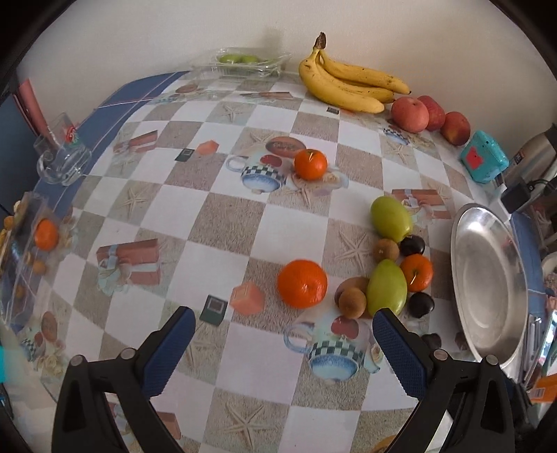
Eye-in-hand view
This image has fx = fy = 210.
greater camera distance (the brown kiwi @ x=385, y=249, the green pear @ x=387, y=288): the brown kiwi
